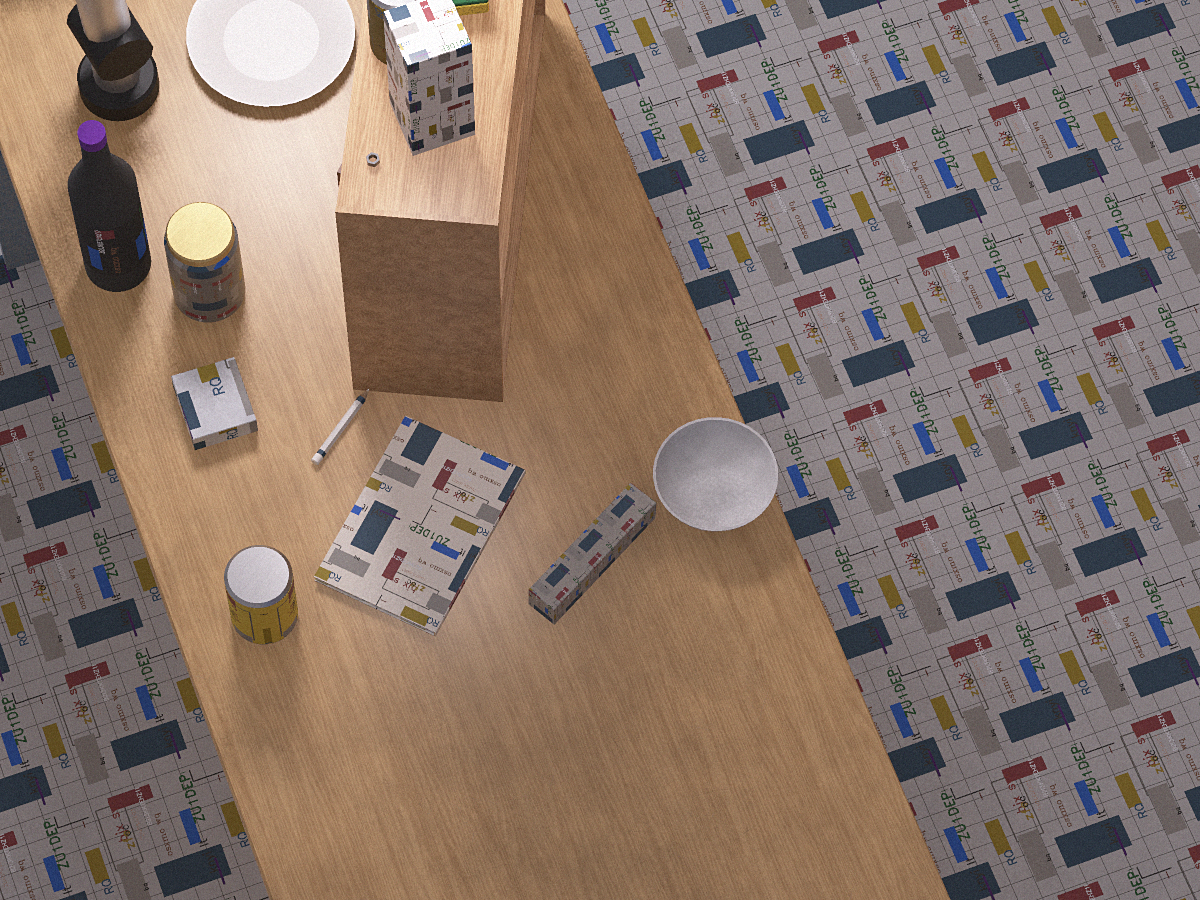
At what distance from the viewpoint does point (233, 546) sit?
462.6 cm

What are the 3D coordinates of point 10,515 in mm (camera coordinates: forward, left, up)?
(5401, 761, -85)

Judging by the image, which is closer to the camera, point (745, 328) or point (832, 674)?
point (832, 674)

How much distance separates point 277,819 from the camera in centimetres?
449.0

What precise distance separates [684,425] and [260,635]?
52.5 centimetres

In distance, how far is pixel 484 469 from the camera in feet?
15.276

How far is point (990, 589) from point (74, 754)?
1.185 m

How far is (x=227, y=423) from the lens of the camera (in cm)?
465.8

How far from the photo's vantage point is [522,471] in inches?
183.28

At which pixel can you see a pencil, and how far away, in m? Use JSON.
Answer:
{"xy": [339, 428], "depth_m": 4.678}

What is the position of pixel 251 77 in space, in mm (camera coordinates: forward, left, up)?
(4876, 406, 434)

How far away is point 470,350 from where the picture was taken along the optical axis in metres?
4.593

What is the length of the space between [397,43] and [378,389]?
607 mm

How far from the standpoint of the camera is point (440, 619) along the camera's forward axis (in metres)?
4.578

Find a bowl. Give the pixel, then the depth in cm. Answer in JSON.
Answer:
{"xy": [715, 474], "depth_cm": 466.4}

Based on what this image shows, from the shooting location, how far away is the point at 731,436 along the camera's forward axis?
4.659 metres

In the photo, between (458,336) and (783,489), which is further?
(783,489)

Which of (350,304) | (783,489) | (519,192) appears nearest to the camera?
(350,304)

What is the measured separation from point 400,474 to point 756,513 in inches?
15.71
